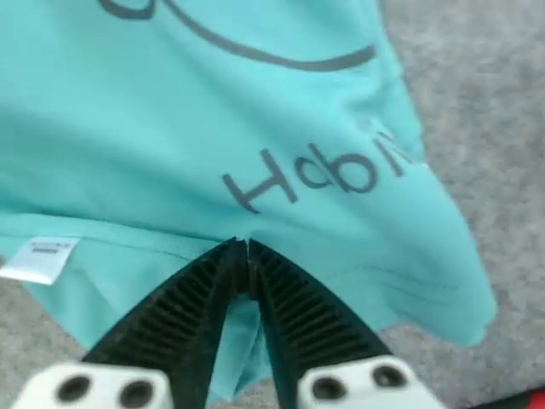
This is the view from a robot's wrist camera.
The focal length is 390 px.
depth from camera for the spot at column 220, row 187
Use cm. The depth is 13.1cm.
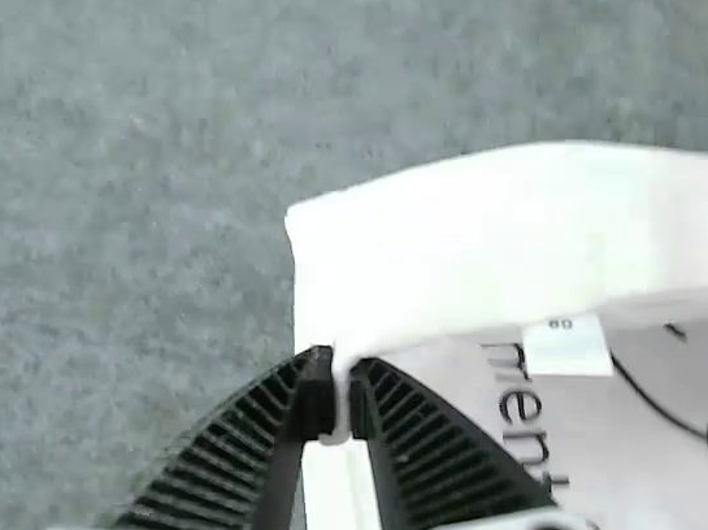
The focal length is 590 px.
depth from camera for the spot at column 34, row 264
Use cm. The depth is 22.5cm.
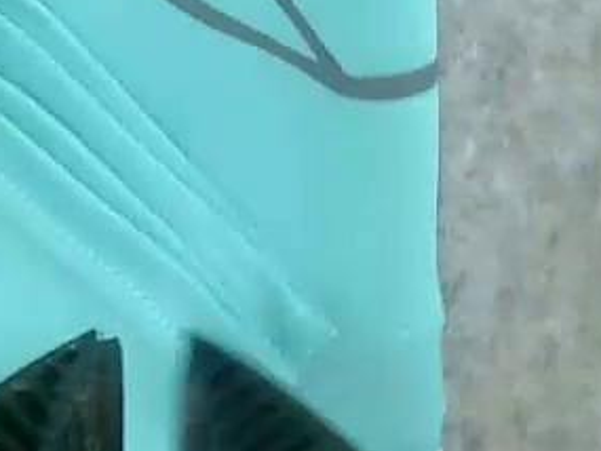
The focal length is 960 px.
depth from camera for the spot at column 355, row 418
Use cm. The depth is 18.7cm.
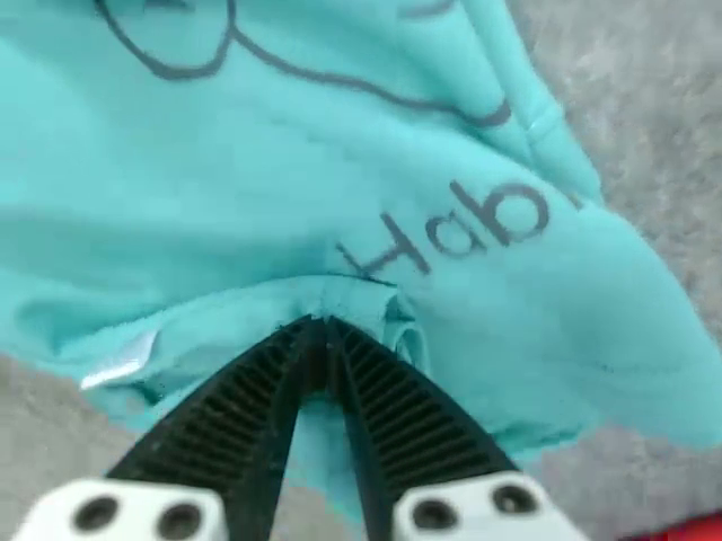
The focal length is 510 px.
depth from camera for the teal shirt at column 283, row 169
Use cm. The depth is 12.2cm.
